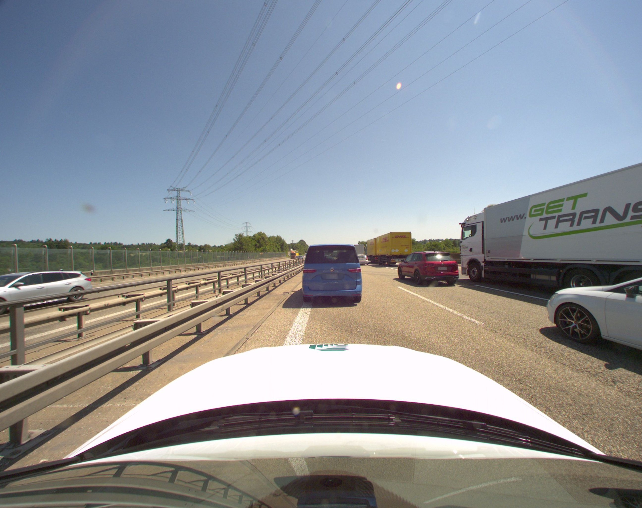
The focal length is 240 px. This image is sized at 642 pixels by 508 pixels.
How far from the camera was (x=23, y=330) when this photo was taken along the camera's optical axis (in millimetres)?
3779

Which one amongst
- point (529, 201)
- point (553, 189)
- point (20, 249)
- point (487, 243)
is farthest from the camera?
point (20, 249)

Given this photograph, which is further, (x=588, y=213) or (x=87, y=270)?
(x=87, y=270)

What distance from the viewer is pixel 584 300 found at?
394cm

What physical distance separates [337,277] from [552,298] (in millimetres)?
4733

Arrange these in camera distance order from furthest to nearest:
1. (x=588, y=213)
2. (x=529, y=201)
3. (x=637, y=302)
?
(x=529, y=201), (x=588, y=213), (x=637, y=302)

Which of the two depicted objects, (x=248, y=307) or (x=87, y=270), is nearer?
(x=248, y=307)

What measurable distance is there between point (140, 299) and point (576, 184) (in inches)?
506

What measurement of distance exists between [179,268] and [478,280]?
41.3 meters

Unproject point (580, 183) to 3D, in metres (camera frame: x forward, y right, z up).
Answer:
(7.27, 7.72, 2.06)

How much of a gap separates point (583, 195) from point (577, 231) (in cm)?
105

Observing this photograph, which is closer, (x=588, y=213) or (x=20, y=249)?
(x=588, y=213)

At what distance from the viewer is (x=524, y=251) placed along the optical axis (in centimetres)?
933

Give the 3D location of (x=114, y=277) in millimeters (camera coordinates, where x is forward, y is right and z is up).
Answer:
(12974, -11401, -1322)

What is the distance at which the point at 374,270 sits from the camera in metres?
22.5

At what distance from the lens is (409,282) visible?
1264cm

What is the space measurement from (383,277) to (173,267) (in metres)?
35.0

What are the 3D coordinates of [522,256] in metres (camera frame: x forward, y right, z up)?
(9.36, 7.67, -0.16)

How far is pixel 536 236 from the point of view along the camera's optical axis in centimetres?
879

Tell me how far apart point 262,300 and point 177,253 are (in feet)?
124

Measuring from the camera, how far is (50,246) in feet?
68.4

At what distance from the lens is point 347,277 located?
23.7ft

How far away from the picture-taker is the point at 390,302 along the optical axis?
7.52 meters
